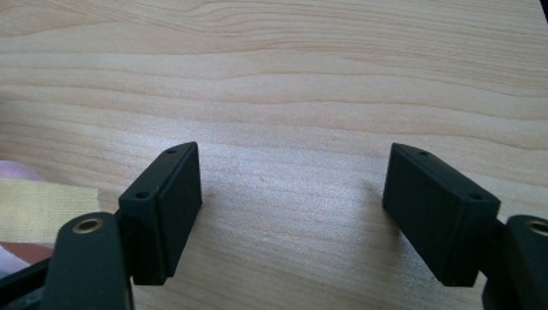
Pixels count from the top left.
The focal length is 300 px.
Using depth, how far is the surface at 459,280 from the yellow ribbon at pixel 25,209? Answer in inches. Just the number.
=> 4.4
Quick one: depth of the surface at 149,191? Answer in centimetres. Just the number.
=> 6.2
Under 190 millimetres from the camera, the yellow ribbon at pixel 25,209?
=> Yes
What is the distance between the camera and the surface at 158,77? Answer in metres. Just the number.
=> 0.130
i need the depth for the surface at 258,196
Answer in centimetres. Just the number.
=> 10.5
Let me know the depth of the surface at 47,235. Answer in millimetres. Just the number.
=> 82
